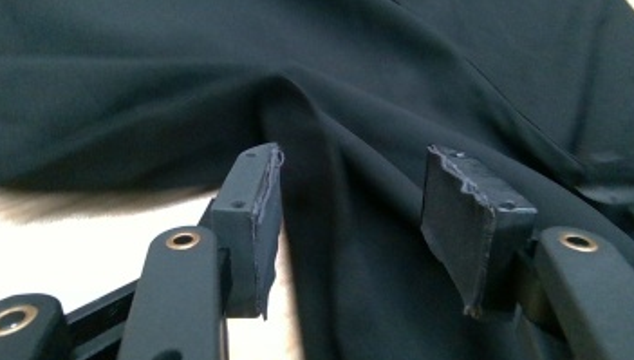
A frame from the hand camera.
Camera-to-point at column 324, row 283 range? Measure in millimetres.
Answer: 137
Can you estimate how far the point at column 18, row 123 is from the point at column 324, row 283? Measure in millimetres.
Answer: 109
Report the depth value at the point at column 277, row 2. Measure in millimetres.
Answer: 196
